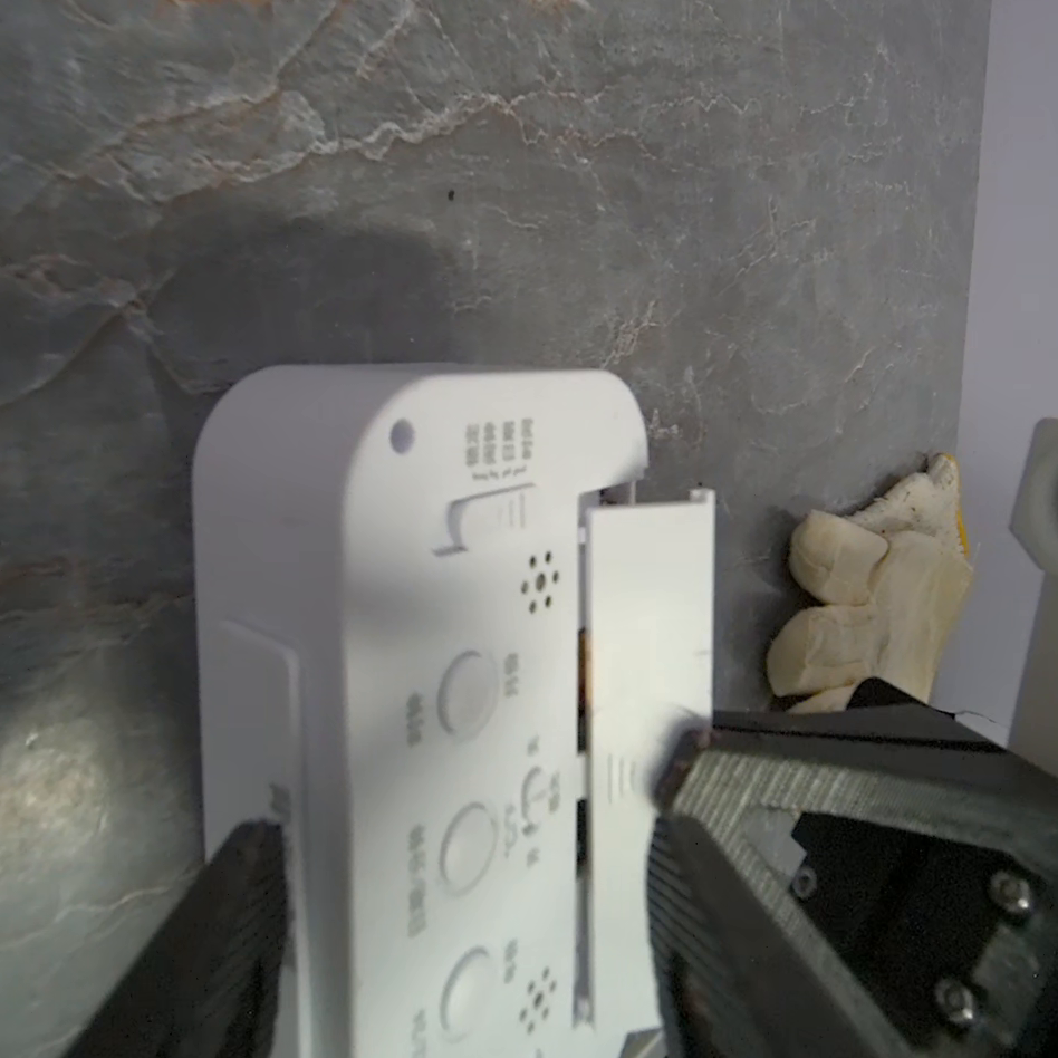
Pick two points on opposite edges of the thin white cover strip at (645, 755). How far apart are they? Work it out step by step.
Physical size: about 9.2 cm
Edges: (642, 1029), (649, 505)
Apparent size = sqrt((649 - 642)^2 + (1029 - 505)^2) = 524 px
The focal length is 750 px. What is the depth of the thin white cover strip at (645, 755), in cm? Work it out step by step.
Depth = focal length * physical size / apparent size = 750 * 9.2 / 524 = 13.2 cm
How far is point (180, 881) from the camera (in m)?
0.13
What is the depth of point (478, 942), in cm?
11.6
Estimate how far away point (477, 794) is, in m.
0.11
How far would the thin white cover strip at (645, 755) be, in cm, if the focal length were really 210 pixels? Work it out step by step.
Depth = focal length * physical size / apparent size = 210 * 9.2 / 524 = 3.7 cm
